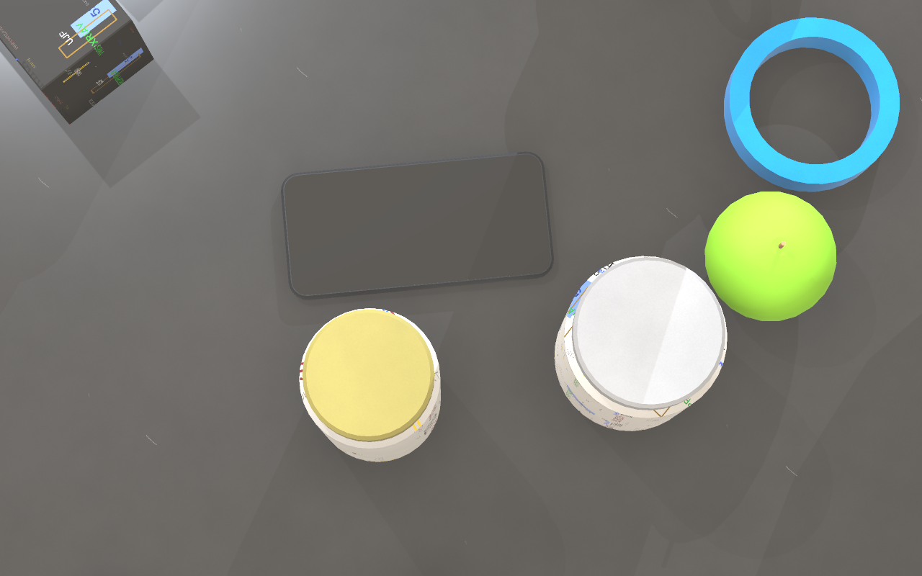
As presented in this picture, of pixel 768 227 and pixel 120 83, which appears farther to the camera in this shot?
pixel 120 83

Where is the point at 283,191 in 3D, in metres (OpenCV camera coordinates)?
(-0.103, -0.056, 1.150)

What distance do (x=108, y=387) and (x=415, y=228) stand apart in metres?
0.200

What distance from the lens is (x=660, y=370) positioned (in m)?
1.022

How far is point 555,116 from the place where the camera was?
45.92 inches

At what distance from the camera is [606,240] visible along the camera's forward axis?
3.792 ft

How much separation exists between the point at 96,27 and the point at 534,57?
259 millimetres

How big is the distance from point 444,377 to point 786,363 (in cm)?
19.8

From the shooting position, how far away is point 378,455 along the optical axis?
1.072 metres

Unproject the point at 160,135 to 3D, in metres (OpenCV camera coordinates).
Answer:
(-0.177, -0.090, 1.163)

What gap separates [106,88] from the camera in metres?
1.154

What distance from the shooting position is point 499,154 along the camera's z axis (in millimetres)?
1156

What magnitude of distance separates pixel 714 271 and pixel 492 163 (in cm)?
14.6

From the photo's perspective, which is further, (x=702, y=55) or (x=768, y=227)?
(x=702, y=55)

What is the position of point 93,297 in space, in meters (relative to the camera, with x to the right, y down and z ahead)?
(-0.214, 0.005, 1.149)

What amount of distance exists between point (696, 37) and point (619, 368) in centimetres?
25.1

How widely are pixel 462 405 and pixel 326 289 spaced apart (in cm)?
10.3

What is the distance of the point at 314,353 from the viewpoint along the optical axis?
39.27 inches

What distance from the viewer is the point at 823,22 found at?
115.1 cm

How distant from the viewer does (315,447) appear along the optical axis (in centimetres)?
113.7
